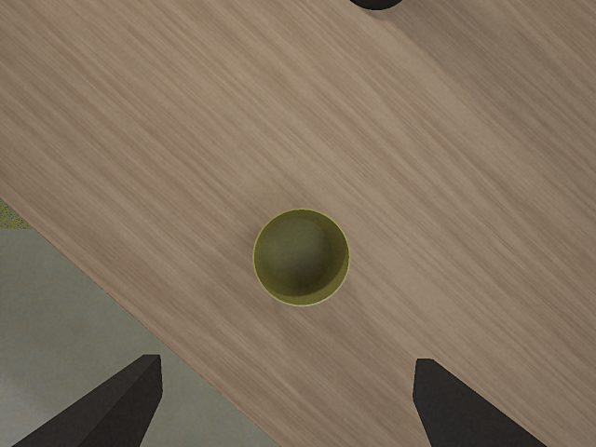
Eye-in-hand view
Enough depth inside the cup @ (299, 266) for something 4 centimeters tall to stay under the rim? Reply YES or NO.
YES
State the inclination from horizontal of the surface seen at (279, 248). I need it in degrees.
0
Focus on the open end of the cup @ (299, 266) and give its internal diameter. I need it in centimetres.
8
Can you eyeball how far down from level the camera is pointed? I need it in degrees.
86
